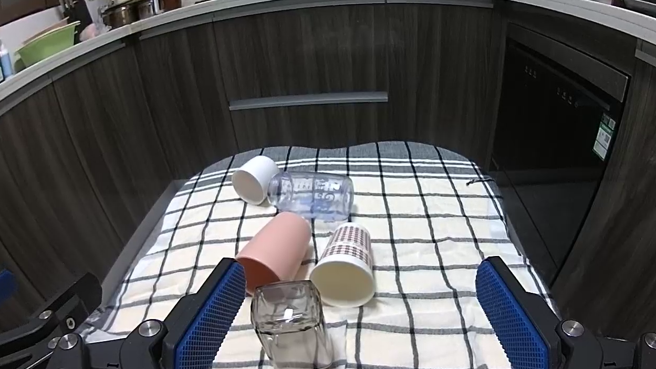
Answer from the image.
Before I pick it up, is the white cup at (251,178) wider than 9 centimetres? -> No.
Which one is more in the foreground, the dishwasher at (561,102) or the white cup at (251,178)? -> The white cup.
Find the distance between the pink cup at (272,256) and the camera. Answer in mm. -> ~339 millimetres.
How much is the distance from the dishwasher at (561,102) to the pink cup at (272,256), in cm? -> ~69.2 centimetres.
